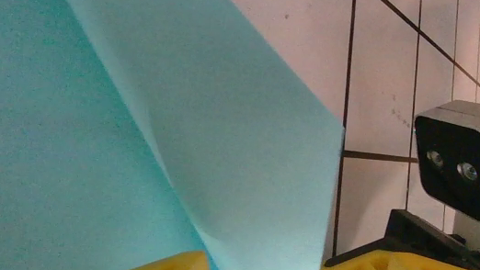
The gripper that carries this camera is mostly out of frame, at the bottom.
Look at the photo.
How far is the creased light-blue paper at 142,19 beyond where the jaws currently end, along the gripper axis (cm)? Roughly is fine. 4 cm
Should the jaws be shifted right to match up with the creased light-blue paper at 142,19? no
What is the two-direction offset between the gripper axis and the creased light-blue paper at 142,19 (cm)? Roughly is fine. 5 cm to the left / 6 cm up
